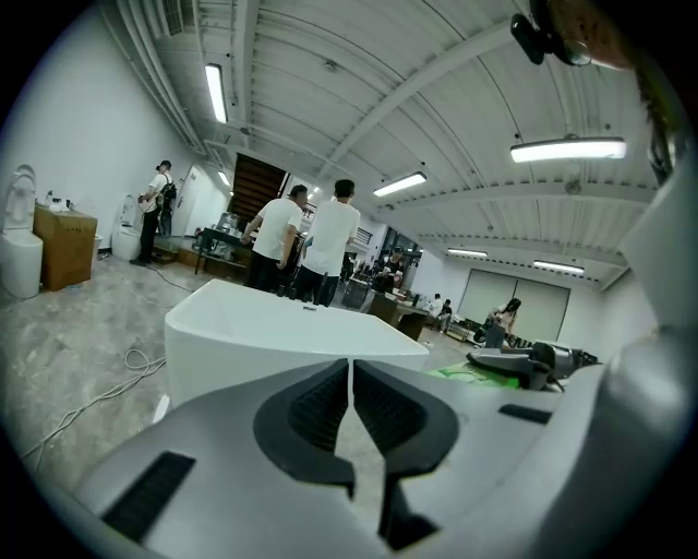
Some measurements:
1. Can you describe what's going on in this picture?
A fisheye view past a gripper's dark jaws shows a large white-walled room with several people standing about, toilets along the left wall and a big white object in front.
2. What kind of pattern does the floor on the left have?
Mottled grey, a bit like stone
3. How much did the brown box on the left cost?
The photo can't tell me what the brown box cost.
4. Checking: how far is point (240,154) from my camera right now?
2.98 m
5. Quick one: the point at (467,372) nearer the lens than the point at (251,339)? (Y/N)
Y
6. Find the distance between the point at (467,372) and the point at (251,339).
0.64 m
